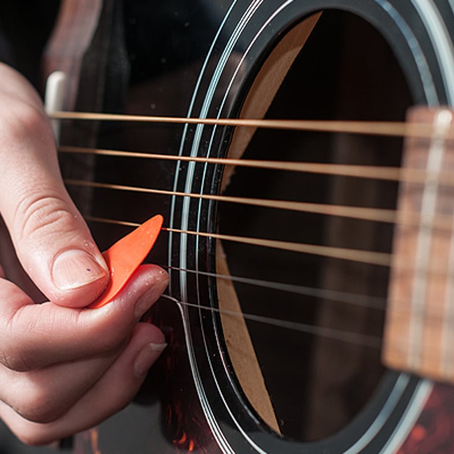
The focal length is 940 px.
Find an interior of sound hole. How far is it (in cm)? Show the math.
Location: (288, 354)
Edges: (297, 439), (339, 11)
Apparent size = √((339 − 297)² + (439 − 11)²) = 430 px
Real size ≈ 11.8 cm
Depth = focal length × real size / apparent size = 940 × 11.8 / 430 = 25.8 cm
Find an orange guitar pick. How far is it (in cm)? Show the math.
Location: (128, 257)
Edges: (93, 307), (157, 214)
Apparent size = √((157 − 93)² + (307 − 214)²) = 113 px
Real size ≈ 2.0 cm
Depth = focal length × real size / apparent size = 940 × 2.0 / 113 = 16.6 cm
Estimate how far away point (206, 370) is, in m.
0.18
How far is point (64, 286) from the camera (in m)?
0.16
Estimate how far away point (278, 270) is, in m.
0.27
